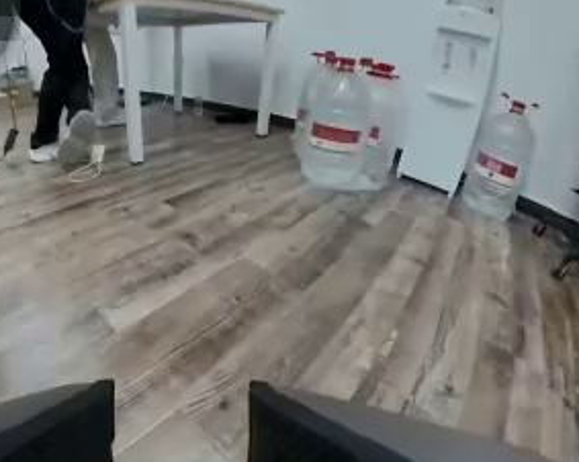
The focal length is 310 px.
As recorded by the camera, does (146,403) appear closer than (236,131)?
Yes

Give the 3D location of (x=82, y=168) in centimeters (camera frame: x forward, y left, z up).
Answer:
(110.4, 86.5, 28.0)

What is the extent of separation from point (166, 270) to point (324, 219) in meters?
0.560

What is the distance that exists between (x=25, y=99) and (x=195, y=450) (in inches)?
153.39

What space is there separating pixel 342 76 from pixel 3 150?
1.752 metres

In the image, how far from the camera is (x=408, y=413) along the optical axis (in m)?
0.509

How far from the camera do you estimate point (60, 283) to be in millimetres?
560

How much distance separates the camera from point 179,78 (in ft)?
6.933

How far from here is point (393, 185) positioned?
4.875 ft

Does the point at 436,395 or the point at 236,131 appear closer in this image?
the point at 436,395

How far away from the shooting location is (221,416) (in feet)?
1.417

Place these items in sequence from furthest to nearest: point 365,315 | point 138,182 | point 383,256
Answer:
point 138,182 > point 383,256 > point 365,315

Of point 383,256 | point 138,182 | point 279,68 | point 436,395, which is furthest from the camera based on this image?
point 279,68

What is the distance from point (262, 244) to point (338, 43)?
57.38 inches

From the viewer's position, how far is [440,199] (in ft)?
4.770

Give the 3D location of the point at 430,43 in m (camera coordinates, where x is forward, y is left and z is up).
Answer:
(1.308, -0.676, 0.820)

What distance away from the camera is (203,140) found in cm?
166.0

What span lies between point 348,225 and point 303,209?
0.160m

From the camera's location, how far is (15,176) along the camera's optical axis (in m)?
0.950

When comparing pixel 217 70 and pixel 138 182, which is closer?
pixel 138 182

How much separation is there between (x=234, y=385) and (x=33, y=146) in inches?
55.71

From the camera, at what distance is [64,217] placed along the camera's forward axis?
2.545ft

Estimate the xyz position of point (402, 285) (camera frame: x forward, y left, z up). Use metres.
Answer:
(0.829, -0.296, -0.138)
